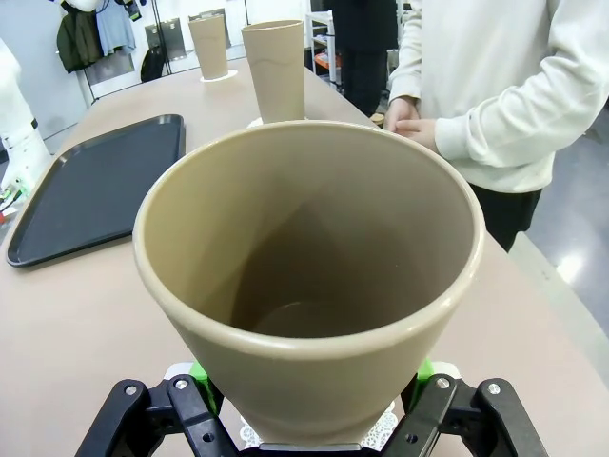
Using depth, how far is pixel (57,423) from pixel (561,276)? Give it in centimetres. Reply in plain English.
=> approx 177.3 cm
depth of pixel (394,177)
Give it in centimetres. Reply in plain English.
=> About 10.4 cm.
Is it pixel (561,276) or pixel (260,384) that's farther from the camera? Reply in plain English.
=> Pixel (561,276) lies farther out.
Tell me how far into the scene pixel (402,166) sits, measured from the camera. Give it in centimetres. Reply in plain English.
=> I'd estimate 10.0 cm.
What is the distance between the camera and pixel (57,423)? Give it in centimetres. Reply in plain English.
=> It's about 18.8 cm away.
How far is pixel (220,294) from me, looking through this camera? Give it in centimetres. Reply in plain English.
=> Maybe 12.5 cm.
What is the distance between pixel (220,294) and pixel (260,384), measured point to point? Give it in centimetres. Reply in plain English.
=> My estimate is 6.5 cm.
What's the z-distance of pixel (176,202) from the camera? Give it in centimetres. Reply in plain English.
=> Looks like 9.4 cm.
